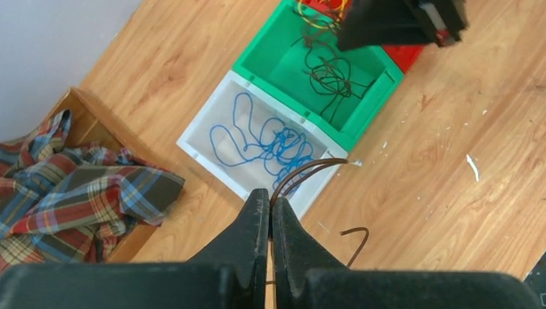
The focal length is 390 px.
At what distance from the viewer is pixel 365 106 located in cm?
47.3

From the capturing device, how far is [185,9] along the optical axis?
25.39 inches

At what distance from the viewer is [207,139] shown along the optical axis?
20.68 inches

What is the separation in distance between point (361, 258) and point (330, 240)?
43mm

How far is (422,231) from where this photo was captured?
46.1cm

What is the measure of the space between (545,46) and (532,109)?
0.08 m

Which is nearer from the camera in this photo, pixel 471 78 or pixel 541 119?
pixel 541 119

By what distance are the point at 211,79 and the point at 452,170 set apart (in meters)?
0.37

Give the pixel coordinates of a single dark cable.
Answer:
[320,162]

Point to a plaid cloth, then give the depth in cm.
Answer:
[57,186], 47.6 cm

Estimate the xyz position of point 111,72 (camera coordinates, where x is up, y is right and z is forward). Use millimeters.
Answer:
(141, -278, 660)

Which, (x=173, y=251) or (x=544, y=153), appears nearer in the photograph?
(x=544, y=153)

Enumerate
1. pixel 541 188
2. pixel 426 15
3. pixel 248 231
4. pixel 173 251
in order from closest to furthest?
pixel 248 231, pixel 426 15, pixel 541 188, pixel 173 251

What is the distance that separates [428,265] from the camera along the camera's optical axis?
1.480 ft

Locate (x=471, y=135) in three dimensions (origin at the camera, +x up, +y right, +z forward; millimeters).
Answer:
(23, 244, 469)

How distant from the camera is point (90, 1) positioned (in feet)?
1.99

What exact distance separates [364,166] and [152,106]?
34.7cm

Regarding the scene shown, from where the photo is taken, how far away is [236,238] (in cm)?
9.6

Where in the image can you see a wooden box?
[89,117]

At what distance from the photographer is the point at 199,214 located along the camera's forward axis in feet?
1.81
